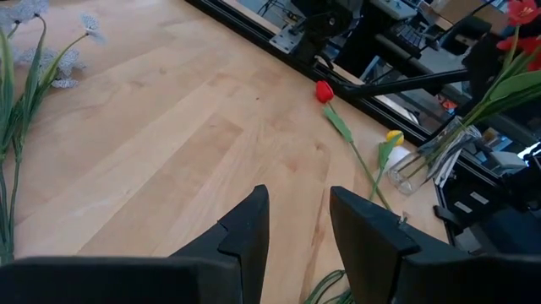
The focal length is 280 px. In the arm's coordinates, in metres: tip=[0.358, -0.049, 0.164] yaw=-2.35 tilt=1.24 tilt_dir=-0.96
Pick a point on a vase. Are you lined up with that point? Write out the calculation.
Vase: at (427, 164)
Going straight down, the gripper lands: below the picture
Offset right in the picture ≈ 0.325 m
Offset up in the picture ≈ 0.265 m
Picture right, in the arm's axes = (cos(yaw), sin(yaw)) = (cos(-2.35), sin(-2.35)) = (-0.703, -0.711)
Picture up, in the arm's axes = (-sin(yaw), cos(yaw)) = (0.711, -0.703)
Move = offset right × picture right + offset up × picture up = 0.325 × (-0.703, -0.711) + 0.265 × (0.711, -0.703) = (-0.040, -0.417) m
Target = tip + move = (0.358, -0.049) + (-0.040, -0.417) = (0.318, -0.466) m
Distance to move = √((-0.040)² + (-0.417)²) = 0.419 m
Lined up (within 0.02 m)? 0.419 ≥ 0.02, so no
